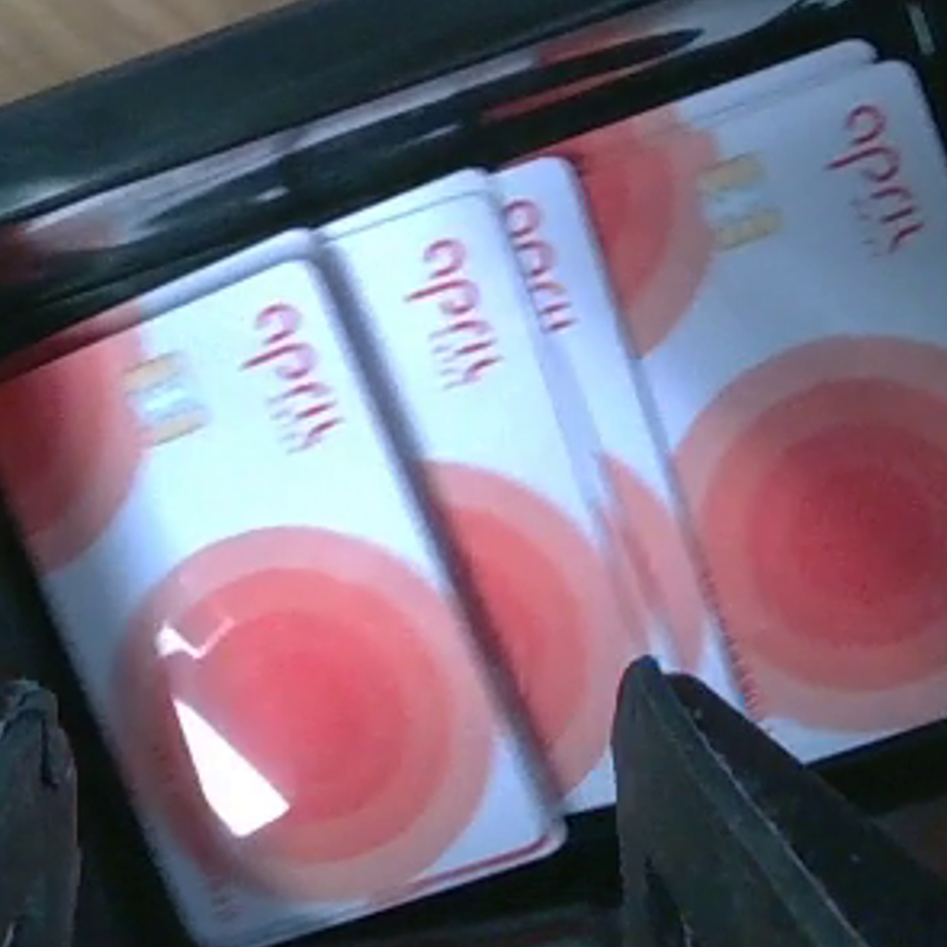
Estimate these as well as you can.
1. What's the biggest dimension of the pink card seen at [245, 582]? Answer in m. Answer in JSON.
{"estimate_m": 0.086}
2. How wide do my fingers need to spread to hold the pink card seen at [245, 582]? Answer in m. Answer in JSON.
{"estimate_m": 0.054}
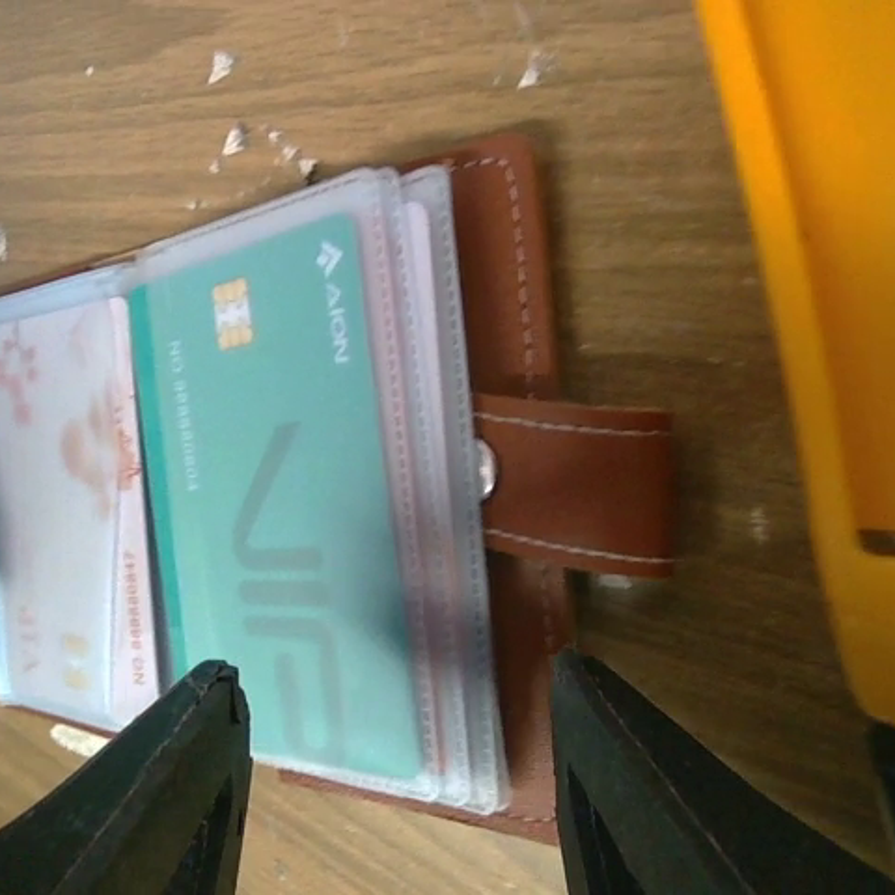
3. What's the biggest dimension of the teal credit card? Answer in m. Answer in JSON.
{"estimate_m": 0.085}
